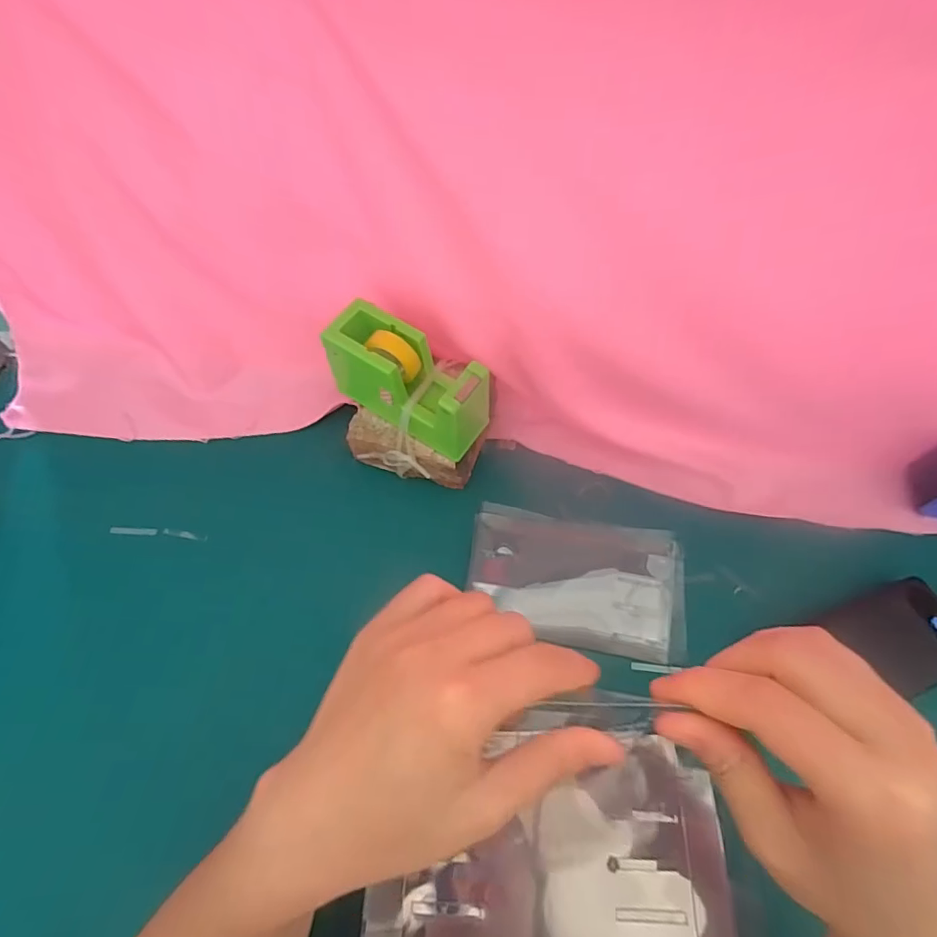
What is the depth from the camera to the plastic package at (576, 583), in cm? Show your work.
Opposite edges: (468, 568), (684, 603)
Real size across the line of sight ≈ 17.7 cm
Apparent size = √((684 − 468)² + (603 − 568)²) = 219 px
Focal length ≈ 520 px
Depth = focal length × real size ÷ apparent size = 520 × 17.7 ÷ 219 = 42.0 cm
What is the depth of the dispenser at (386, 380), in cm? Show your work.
Opposite edges: (325, 328), (487, 427)
Real size across the line of sight ≈ 15.2 cm
Apparent size = √((487 − 325)² + (427 − 328)²) = 190 px
Depth = focal length × real size ÷ apparent size = 520 × 15.2 ÷ 190 = 41.6 cm
